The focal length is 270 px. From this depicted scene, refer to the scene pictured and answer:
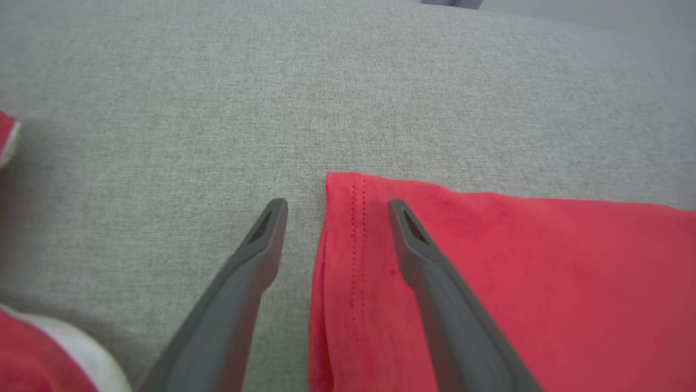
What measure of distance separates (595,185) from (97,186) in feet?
0.85

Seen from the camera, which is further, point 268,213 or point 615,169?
point 615,169

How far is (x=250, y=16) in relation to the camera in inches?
7.13

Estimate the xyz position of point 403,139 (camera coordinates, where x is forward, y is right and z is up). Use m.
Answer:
(0.145, 0.031, 0.027)

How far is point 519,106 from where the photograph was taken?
162 millimetres

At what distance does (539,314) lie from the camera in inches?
4.61

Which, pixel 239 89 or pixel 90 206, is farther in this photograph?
pixel 239 89

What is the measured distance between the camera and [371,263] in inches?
4.70

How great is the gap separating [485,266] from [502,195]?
38 millimetres

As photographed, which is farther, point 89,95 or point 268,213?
point 89,95

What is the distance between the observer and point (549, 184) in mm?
142

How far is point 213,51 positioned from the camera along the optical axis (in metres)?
0.16

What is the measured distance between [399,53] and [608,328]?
0.608 ft

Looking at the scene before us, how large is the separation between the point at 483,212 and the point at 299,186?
9.0cm

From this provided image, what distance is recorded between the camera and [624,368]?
0.360ft

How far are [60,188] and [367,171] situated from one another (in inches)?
5.86

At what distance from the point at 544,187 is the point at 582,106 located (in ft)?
0.25

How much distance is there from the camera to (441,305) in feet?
0.21

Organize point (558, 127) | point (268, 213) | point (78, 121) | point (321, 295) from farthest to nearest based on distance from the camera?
1. point (558, 127)
2. point (78, 121)
3. point (321, 295)
4. point (268, 213)

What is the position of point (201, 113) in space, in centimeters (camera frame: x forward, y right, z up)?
(14.3, -7.8, 4.1)

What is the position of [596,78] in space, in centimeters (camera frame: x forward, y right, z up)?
(18.1, 17.8, 7.9)

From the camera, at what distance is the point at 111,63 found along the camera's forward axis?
154mm

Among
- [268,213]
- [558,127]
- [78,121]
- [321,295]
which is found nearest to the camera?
[268,213]
